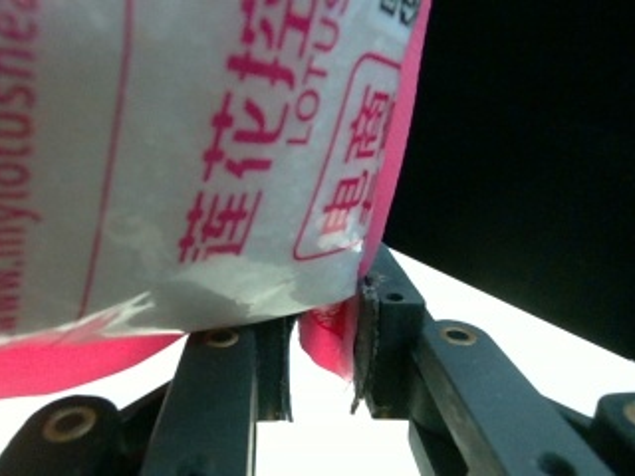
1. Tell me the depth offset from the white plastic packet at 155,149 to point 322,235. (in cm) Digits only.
2.3
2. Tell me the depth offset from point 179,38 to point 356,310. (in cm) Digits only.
4.3
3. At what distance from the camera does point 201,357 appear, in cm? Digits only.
6.6
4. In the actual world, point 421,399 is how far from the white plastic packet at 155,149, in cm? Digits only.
6.1
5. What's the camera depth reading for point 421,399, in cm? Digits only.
7.7
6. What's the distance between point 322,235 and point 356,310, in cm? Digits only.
2.2
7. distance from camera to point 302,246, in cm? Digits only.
6.8
